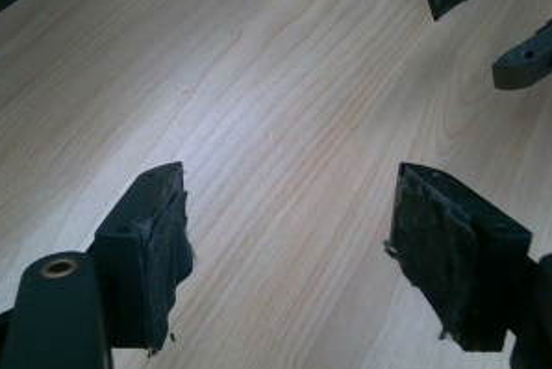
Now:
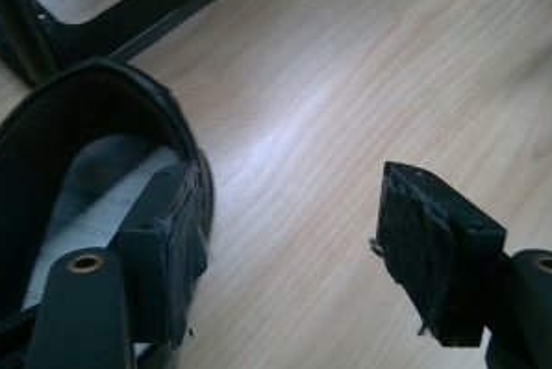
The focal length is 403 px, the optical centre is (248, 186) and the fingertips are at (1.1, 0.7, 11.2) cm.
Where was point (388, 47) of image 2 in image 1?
[226, 69]
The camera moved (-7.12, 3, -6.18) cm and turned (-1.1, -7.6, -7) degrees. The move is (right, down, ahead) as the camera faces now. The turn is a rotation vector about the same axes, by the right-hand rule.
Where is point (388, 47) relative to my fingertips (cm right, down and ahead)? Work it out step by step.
In image 1: (226, 69)
Lens distortion: small
Corrected for the turn = (226, 69) rotated by (1.1, 7.6, 7) degrees = (295, 62)
Shift in x = 295 − 388 = -93 px
Pixels from centre = 295 − 248 = 47 px
Depth = (focal length × move right − pixels from centre × move ahead) / shift = (403 × (-7.12) − 47 × (-6.18)) / (-93) = (-2869.36 − (-290.46)) / (-93) = -2578.9 / (-93) = 27.7 cm
Right of the camera = (x − centre x) × depth / focal length = (388 − 248) × 27.7 / 403 = 9.6 cm
Down from the camera = (y − centre y) × depth / focal length = (47 − 186) × 27.7 / 403 = -9.6 cm
From the fingertips = (right, down, depth) − fingertips = (9.6, -9.6, 27.7) − (1.1, 0.7, 11.2) = (8.5, -10.3, 16.5) cm
If I closed now, would that point be between the fingertips? no
